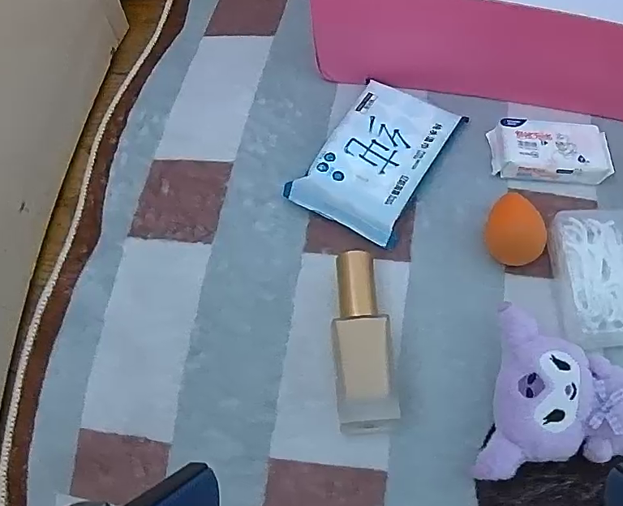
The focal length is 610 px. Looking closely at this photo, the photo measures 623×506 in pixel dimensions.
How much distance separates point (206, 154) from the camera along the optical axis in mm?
449

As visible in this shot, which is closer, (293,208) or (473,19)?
(473,19)

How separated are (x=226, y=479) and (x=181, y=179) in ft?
0.712

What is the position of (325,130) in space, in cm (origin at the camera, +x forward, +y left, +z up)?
(44.8, -0.9, 9.1)

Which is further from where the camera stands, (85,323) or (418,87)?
(418,87)

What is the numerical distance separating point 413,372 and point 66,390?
228 millimetres

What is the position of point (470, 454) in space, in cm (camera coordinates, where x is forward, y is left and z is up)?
(33.4, -9.3, -11.8)

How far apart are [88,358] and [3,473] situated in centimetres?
10.0

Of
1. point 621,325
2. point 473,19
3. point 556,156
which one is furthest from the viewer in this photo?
point 556,156

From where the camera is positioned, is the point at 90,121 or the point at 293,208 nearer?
the point at 293,208

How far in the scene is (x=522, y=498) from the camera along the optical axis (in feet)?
1.043

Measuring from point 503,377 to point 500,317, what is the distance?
0.042m

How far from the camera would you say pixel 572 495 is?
1.031 ft

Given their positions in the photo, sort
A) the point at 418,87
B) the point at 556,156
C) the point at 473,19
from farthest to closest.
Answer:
the point at 418,87 → the point at 556,156 → the point at 473,19

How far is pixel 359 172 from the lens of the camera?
406 mm

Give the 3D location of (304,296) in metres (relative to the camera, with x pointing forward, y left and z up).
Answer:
(0.390, 0.005, -0.028)

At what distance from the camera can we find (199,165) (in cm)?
44.6

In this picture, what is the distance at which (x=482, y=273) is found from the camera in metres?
0.386

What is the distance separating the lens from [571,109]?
0.440 metres

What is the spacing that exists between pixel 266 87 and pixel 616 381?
13.35 inches

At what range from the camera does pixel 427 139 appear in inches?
16.50

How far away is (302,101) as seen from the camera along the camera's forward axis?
18.27 inches

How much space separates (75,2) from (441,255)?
0.373 metres
